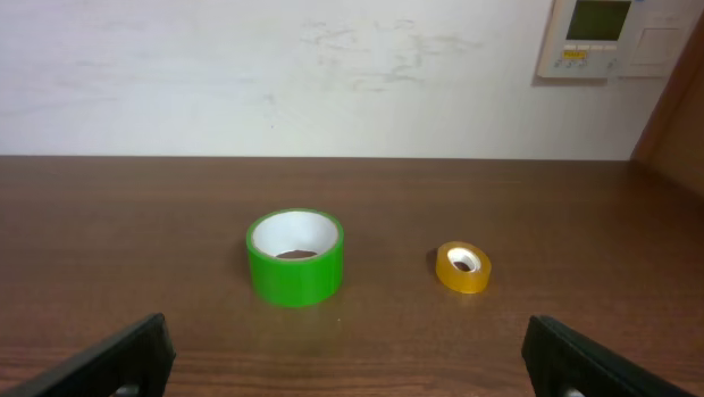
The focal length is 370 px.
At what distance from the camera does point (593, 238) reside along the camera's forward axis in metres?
0.443

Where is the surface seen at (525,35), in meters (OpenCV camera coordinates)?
(0.265, -0.249, 0.560)

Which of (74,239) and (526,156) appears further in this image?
(526,156)

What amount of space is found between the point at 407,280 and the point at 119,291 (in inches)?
10.79

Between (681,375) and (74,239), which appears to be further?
(74,239)

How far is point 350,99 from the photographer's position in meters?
0.593

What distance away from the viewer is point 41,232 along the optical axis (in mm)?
419

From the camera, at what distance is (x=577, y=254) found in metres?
0.415

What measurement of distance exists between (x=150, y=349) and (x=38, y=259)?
0.406 meters

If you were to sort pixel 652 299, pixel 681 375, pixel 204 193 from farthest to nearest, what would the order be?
pixel 204 193 > pixel 652 299 > pixel 681 375

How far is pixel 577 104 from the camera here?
616mm

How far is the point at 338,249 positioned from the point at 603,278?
0.278m

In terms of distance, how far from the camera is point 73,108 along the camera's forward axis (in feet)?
1.876

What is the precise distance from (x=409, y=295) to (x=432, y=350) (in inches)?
2.49

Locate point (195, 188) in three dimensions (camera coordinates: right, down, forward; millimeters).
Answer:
(-223, -15, 523)

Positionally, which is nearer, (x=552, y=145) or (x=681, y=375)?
(x=681, y=375)

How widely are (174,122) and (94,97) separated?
0.395 ft

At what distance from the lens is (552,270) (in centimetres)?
38.9

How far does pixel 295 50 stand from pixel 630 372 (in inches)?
22.31

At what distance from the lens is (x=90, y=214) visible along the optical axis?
456 millimetres

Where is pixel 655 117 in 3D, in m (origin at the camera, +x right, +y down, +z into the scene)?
(0.521, -0.138, 0.627)

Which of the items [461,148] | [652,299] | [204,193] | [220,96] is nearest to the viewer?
[652,299]

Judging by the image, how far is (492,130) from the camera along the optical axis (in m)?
0.630
